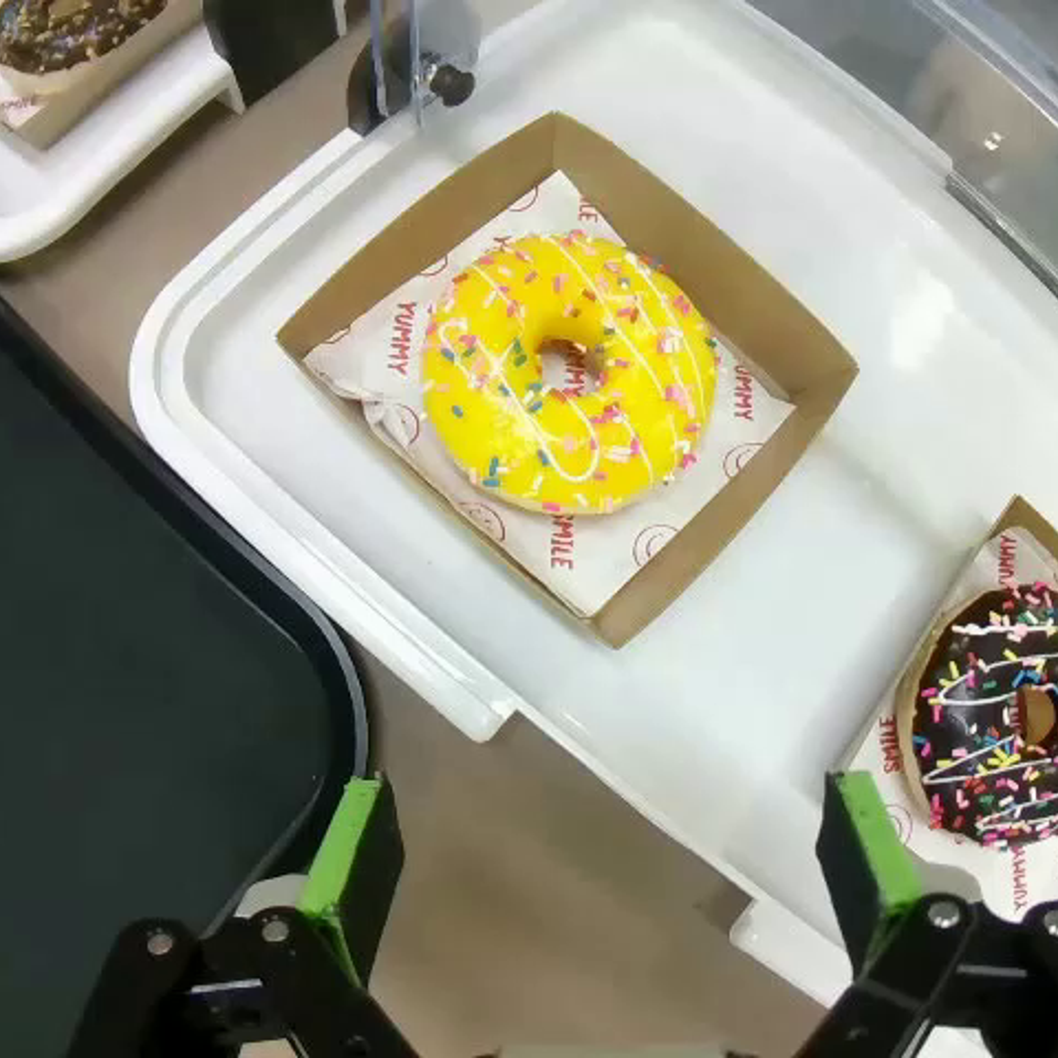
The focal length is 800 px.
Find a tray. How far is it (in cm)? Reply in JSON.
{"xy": [713, 721], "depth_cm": 24.8}
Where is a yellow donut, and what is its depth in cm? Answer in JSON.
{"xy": [549, 450], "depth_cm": 22.9}
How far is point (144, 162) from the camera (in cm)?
26.8
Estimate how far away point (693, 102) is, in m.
0.294
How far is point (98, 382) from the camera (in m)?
0.251
